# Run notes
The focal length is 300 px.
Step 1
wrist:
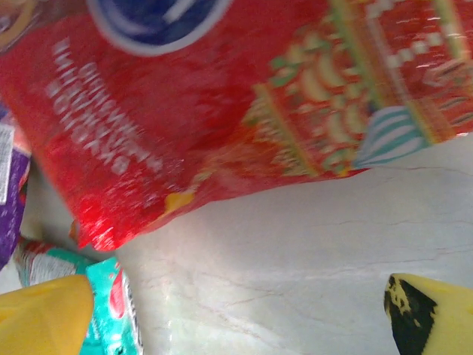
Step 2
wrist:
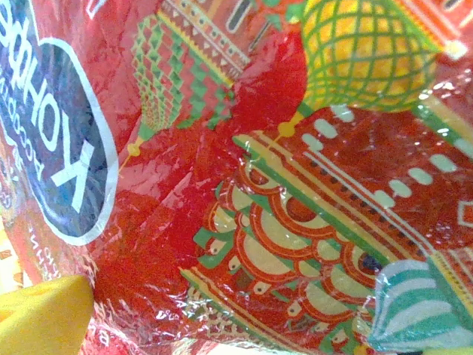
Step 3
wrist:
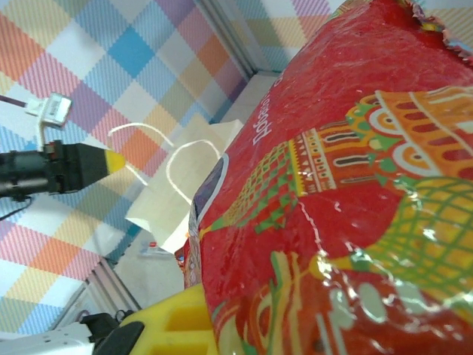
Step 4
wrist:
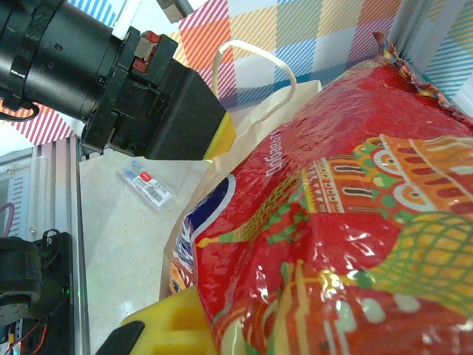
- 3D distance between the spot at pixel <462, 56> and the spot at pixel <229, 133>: 57.1 cm
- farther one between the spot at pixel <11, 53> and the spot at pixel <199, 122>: the spot at pixel <199, 122>
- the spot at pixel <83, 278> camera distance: 45.5 cm
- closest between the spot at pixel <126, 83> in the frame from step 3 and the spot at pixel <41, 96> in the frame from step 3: the spot at pixel <41, 96> in the frame from step 3
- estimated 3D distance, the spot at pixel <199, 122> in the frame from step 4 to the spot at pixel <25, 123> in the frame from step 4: 52.8 cm
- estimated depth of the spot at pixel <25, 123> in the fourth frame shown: 54.8 cm
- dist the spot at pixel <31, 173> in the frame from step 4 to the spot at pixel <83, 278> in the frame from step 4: 25.8 cm
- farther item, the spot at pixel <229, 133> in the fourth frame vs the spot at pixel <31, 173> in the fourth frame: the spot at pixel <31, 173> in the fourth frame
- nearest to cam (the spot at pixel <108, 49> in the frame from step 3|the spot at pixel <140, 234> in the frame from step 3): the spot at pixel <108, 49> in the frame from step 3
